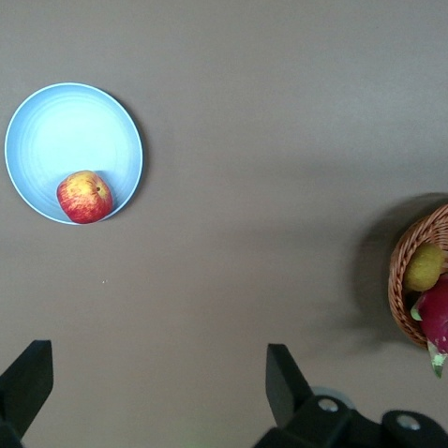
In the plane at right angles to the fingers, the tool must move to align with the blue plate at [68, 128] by 156 mm left and 173 mm up.
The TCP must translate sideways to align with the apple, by 120 mm left.
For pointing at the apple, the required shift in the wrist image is up.
